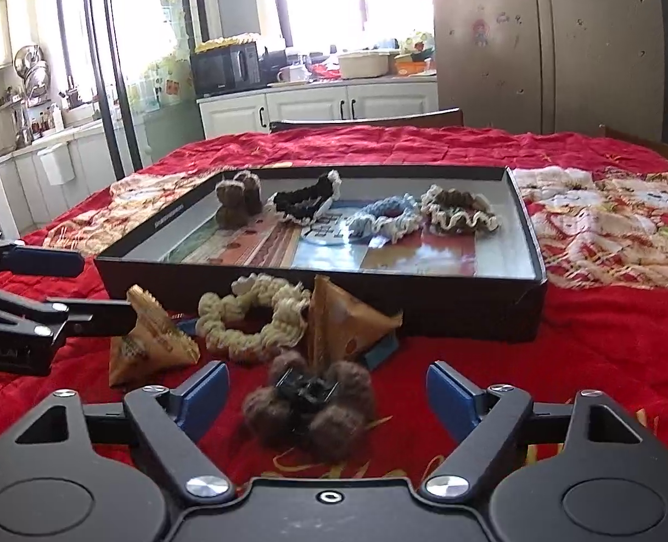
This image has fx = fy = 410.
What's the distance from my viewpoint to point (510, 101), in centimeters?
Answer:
128.6 centimeters
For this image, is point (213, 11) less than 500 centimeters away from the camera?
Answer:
Yes
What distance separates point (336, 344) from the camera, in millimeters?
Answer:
198 millimeters
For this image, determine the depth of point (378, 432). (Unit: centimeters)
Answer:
17.3 centimeters
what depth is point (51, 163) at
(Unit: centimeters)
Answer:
238.8 centimeters
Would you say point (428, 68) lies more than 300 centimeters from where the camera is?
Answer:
No
